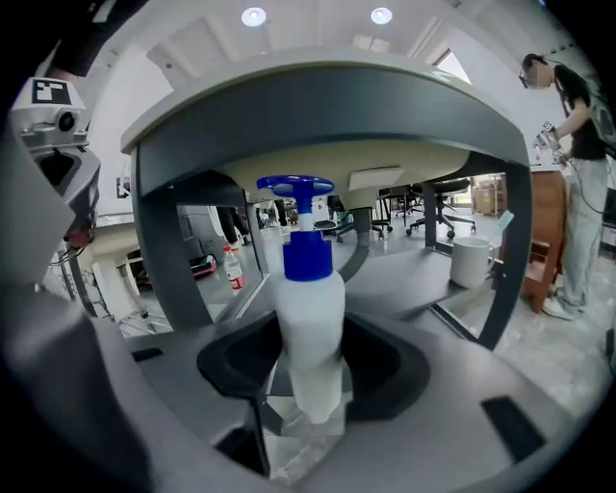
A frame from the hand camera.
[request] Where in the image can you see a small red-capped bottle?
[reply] (235, 268)
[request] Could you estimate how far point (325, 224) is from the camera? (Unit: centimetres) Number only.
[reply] 208.9
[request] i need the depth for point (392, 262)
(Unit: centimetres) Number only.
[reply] 43.7
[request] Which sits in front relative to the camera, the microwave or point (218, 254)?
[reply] not found
